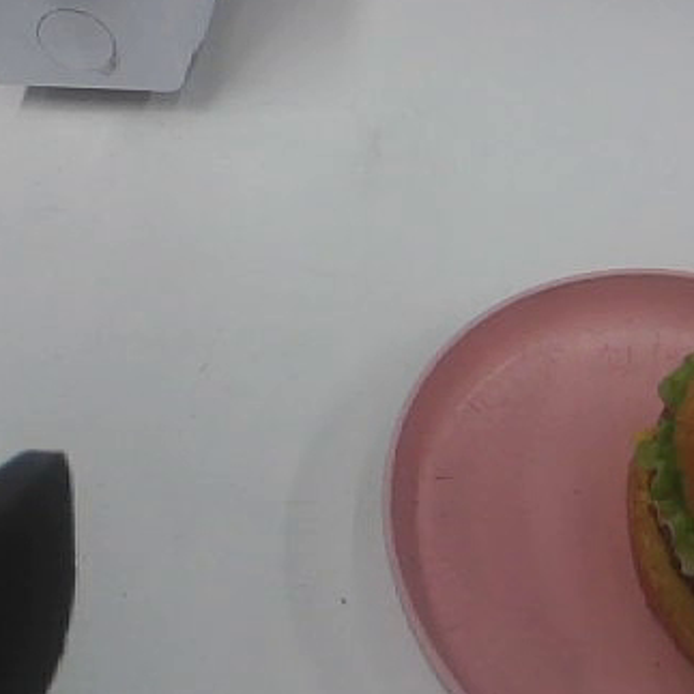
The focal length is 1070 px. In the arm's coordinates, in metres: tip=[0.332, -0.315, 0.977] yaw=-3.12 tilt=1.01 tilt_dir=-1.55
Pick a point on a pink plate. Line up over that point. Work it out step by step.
Pink plate: pixel (521, 512)
Where the gripper would land: below the picture
Error right in the picture ~ 0.048 m
Error up in the picture ~ 0.109 m
Picture right, in the arm's axes = (cos(yaw), sin(yaw)) = (cos(-3.12), sin(-3.12)) = (-1.000, -0.022)
Picture up, in the arm's axes = (-sin(yaw), cos(yaw)) = (0.022, -1.000)
Move = error right * picture right + error up * picture up = 0.048 * (-1.000, -0.022) + 0.109 * (0.022, -1.000) = (-0.046, -0.110) m
Target = tip + move = (0.332, -0.315) + (-0.046, -0.110) = (0.286, -0.425) m
Length of the move = sqrt((-0.046)**2 + (-0.110)**2) = 0.119 m
Lined up to begin with (within 0.02 m)? 0.119 >= 0.02, so no
